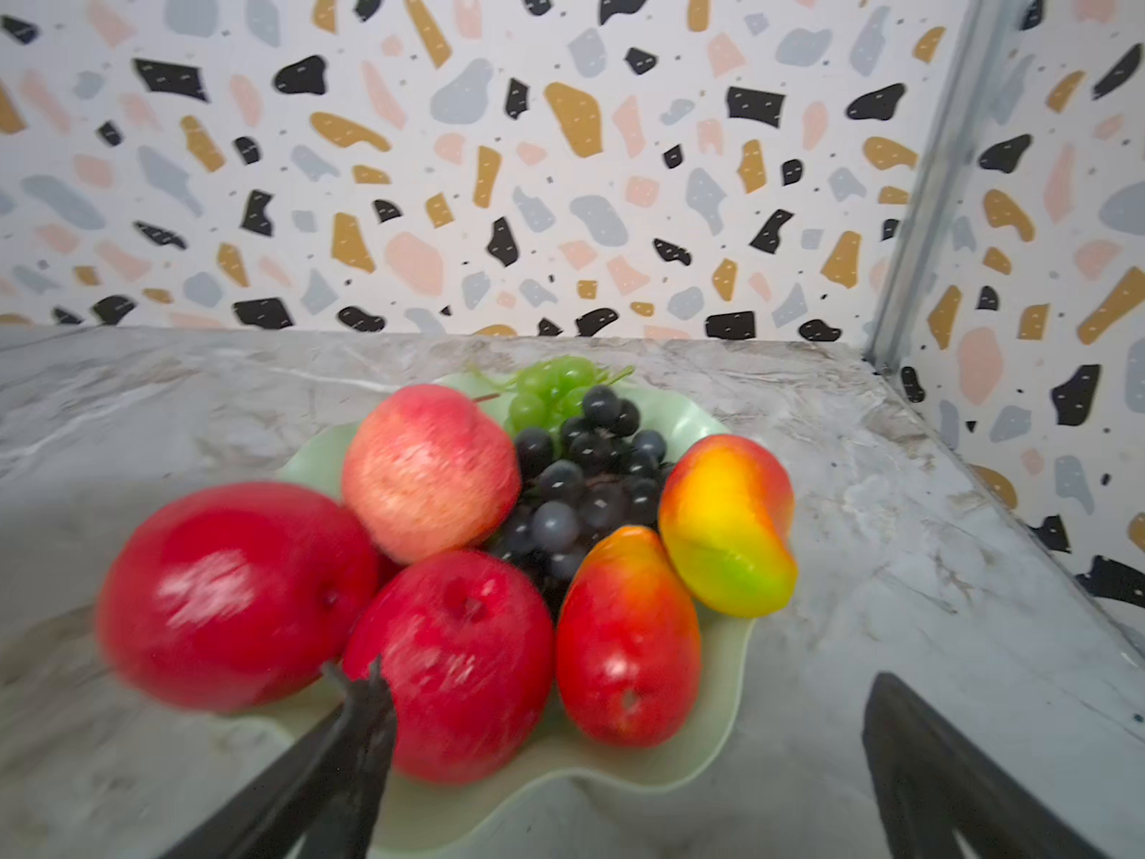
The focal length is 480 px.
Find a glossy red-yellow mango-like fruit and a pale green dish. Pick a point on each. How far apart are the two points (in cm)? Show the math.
Glossy red-yellow mango-like fruit: pixel (726, 514), depth ≈ 15.5 cm
Pale green dish: pixel (430, 815), depth ≈ 12.8 cm
Difference across the image ≈ 11.0 cm
Depth difference = 15.5 - 12.8 = 2.7 cm
Total distance = √(difference across the image² + depth difference²) = √(11.0² + 2.7²) = 11.3 cm
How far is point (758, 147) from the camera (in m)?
0.44
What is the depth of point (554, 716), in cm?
16.0
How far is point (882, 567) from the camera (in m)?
0.27
